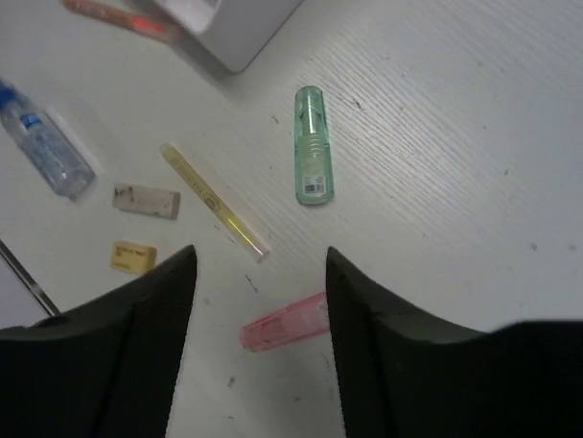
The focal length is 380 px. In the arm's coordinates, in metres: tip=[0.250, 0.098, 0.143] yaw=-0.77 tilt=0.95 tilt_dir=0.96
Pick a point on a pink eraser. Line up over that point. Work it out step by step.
Pink eraser: at (305, 318)
Where the gripper would land: (306, 243)
Offset right in the picture ≈ 0.001 m
Offset up in the picture ≈ -0.053 m
Picture right, in the arm's axes = (cos(yaw), sin(yaw)) = (cos(-0.77), sin(-0.77)) = (0.718, -0.696)
Picture up, in the arm's axes = (-sin(yaw), cos(yaw)) = (0.696, 0.718)
Move = offset right × picture right + offset up × picture up = 0.001 × (0.718, -0.696) + (-0.053) × (0.696, 0.718) = (-0.036, -0.039) m
Target = tip + move = (0.250, 0.098) + (-0.036, -0.039) = (0.214, 0.059) m
Length of the move = √((-0.036)² + (-0.039)²) = 0.053 m
Lined up before the move (within 0.02 m)? 0.053 ≥ 0.02, so no
